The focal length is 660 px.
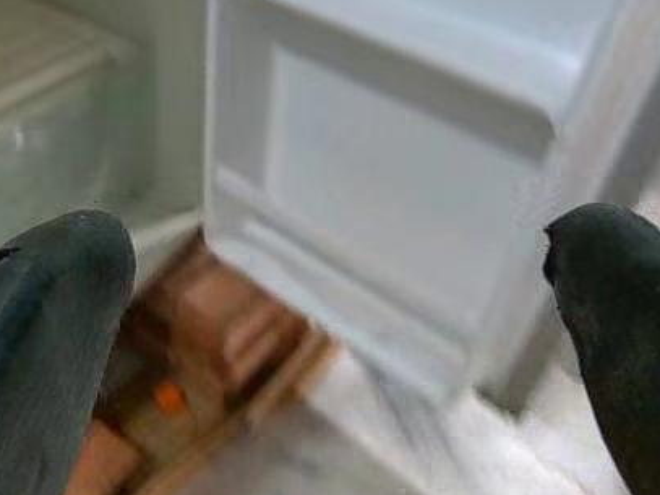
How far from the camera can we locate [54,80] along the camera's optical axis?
0.643 metres

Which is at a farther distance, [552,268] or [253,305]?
[253,305]

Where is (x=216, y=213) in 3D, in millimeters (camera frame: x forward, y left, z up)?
(756, 132, 40)

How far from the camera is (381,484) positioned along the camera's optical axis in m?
0.930

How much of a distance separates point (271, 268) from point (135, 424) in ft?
1.080

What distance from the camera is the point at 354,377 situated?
1.033m

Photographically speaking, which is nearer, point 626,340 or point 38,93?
point 626,340

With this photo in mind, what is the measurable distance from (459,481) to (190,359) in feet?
1.349

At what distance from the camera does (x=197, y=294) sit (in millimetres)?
856

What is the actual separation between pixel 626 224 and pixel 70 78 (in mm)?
665

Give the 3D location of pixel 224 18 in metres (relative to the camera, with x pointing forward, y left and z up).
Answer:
(0.561, 0.093, 0.201)

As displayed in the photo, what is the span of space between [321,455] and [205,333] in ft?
0.805

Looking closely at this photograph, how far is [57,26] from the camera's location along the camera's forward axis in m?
0.725

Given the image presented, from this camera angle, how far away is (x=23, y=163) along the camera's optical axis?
2.151 feet

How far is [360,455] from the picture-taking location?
95.2 centimetres

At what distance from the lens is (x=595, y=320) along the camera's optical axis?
0.303 ft

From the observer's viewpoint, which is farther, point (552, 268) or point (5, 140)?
point (5, 140)

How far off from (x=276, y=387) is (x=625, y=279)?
87.6 cm

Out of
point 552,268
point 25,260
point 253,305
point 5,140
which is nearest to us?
point 25,260

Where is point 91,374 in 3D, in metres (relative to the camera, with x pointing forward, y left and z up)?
(0.091, 0.033, -0.017)

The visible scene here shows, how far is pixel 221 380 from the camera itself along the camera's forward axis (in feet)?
2.950

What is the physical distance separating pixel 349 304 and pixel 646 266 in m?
0.649

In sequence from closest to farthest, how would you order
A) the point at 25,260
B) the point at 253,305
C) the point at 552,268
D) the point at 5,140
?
the point at 25,260
the point at 552,268
the point at 5,140
the point at 253,305
